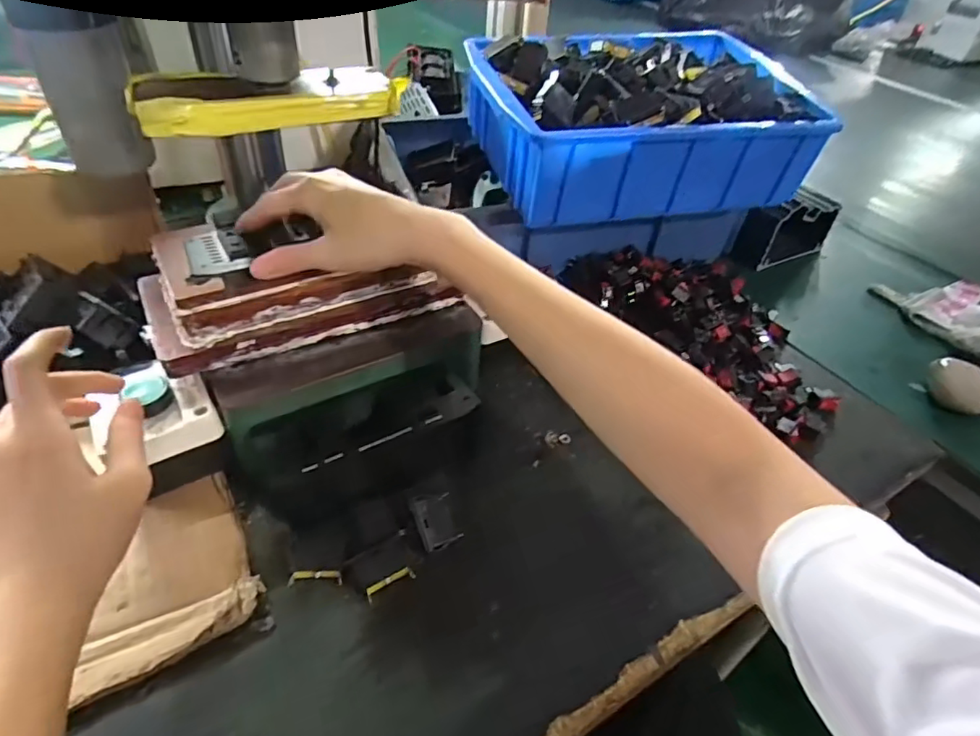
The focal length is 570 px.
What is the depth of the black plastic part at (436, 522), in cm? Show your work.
Edges: (426, 494), (445, 548)
Physical size ≈ 3.6 cm
Apparent size = √((445 − 426)² + (548 − 494)²) = 57 px
Depth = focal length × physical size ÷ apparent size = 570 × 3.6 ÷ 57 = 36.0 cm
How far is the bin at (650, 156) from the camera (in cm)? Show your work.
Edges: (472, 135), (840, 123)
Physical size ≈ 35.0 cm
Apparent size = √((840 − 472)² + (135 − 123)²) = 368 px
Depth = focal length × physical size ÷ apparent size = 570 × 35.0 ÷ 368 = 54.2 cm
